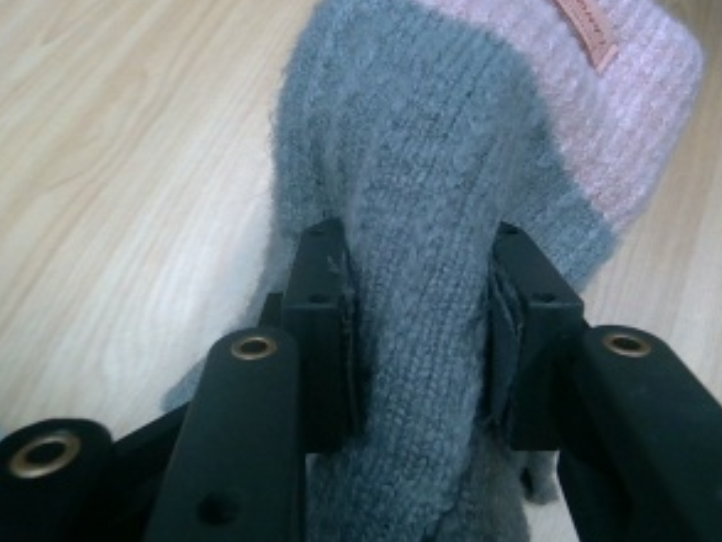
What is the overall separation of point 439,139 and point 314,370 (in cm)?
4.4

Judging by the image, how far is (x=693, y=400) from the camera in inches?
2.44

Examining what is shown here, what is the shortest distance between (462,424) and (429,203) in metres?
0.04

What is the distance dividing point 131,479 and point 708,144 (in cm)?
26.9

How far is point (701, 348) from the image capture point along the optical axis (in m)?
0.20

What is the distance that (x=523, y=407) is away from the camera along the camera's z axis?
0.08 m

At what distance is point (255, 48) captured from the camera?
27.6cm

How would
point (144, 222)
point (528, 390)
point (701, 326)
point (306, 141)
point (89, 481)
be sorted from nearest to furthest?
point (89, 481) < point (528, 390) < point (306, 141) < point (701, 326) < point (144, 222)

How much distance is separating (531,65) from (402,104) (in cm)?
2.6

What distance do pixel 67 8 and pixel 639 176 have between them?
309 millimetres

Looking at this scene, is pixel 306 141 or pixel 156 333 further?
pixel 156 333

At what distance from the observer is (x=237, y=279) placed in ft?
0.74

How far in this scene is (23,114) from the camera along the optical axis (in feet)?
0.88

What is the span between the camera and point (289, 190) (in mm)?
125

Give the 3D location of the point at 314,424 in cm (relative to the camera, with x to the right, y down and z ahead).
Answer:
(-0.7, 2.5, 8.5)

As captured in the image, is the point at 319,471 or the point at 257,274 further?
the point at 257,274

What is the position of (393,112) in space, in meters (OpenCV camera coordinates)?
(0.006, -0.028, 0.095)

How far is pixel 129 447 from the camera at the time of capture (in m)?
0.07

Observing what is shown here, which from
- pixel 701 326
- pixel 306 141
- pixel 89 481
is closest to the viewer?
pixel 89 481

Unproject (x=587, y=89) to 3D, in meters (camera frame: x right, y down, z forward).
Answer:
(0.046, -0.037, 0.108)

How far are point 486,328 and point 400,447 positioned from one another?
24 millimetres

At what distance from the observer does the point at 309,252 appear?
9.7cm
